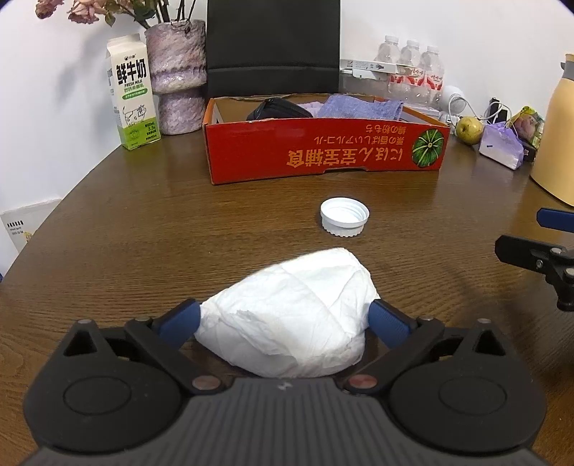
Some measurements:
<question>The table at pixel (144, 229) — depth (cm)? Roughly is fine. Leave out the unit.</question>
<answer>23</answer>
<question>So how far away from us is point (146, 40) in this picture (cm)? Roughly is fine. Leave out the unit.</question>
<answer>36</answer>
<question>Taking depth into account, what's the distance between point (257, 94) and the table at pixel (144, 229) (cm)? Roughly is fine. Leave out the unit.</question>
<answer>36</answer>
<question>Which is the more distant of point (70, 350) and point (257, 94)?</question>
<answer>point (257, 94)</answer>
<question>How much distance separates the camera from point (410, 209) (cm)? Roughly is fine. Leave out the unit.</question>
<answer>25</answer>
